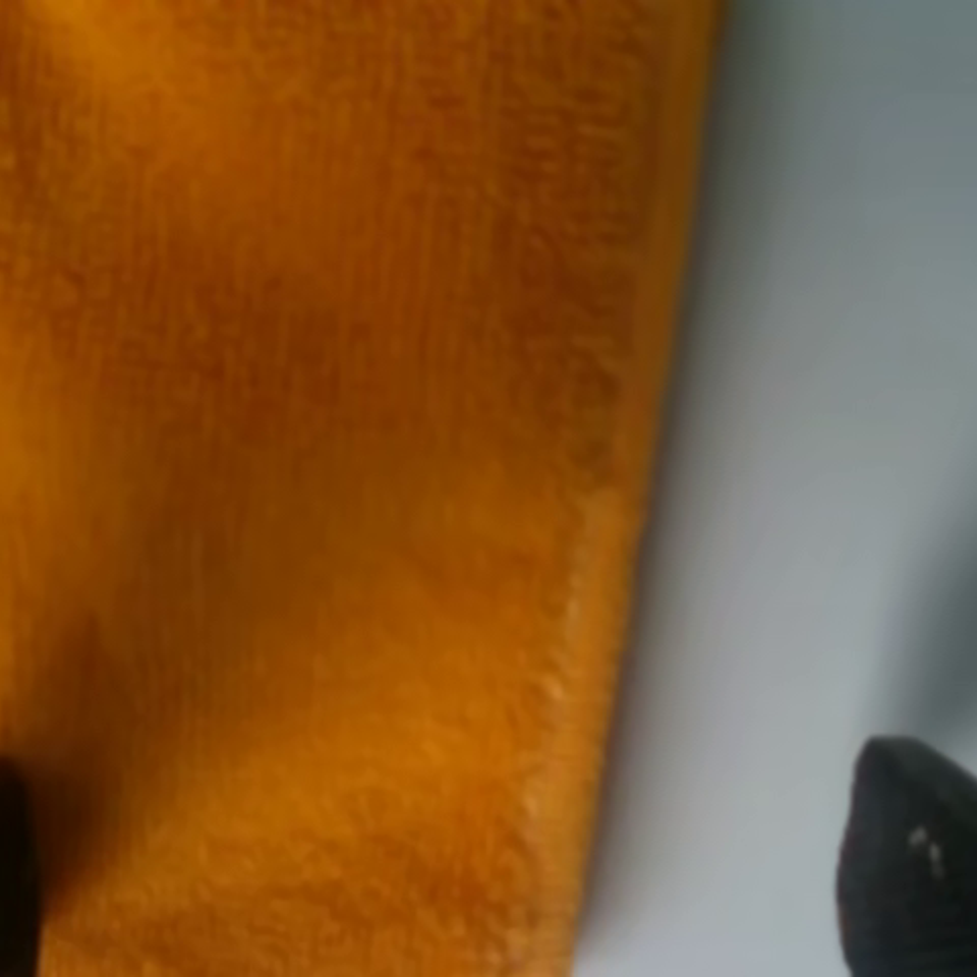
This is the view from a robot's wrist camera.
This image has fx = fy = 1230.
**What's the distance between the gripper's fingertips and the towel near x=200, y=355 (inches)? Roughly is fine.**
2

